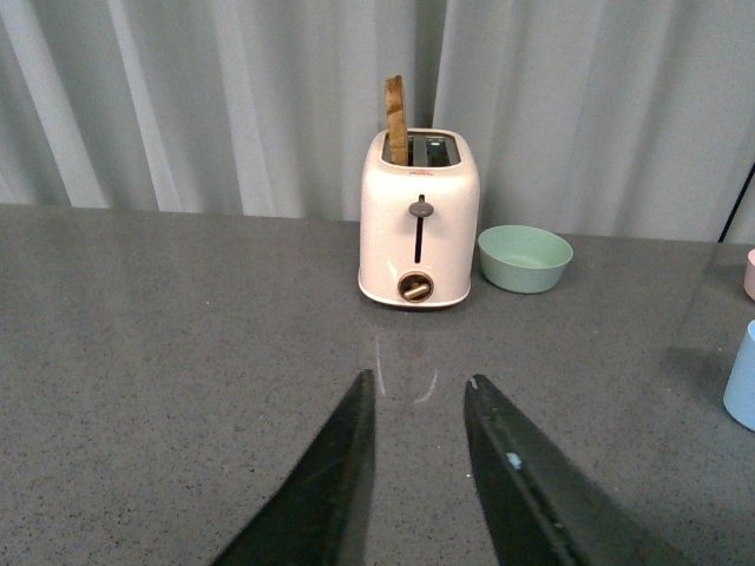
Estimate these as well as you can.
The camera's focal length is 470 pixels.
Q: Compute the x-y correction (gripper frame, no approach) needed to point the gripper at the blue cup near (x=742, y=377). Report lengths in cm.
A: 31.0 cm to the right, then 20.0 cm down
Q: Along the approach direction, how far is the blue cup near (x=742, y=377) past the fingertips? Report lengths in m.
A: Around 0.235 m
